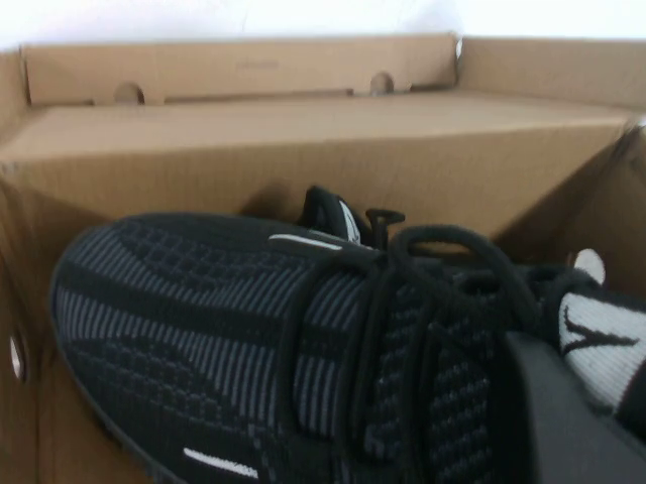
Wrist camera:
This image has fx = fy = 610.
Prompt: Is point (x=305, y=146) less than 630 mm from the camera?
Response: yes

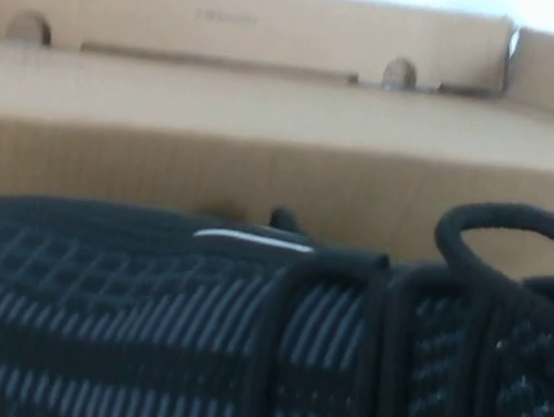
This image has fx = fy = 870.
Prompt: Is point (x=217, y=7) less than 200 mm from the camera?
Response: no

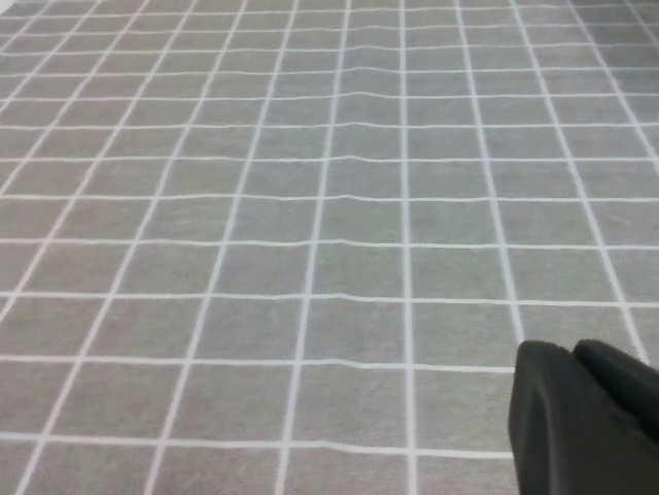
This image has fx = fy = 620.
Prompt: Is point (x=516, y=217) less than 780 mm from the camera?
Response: yes

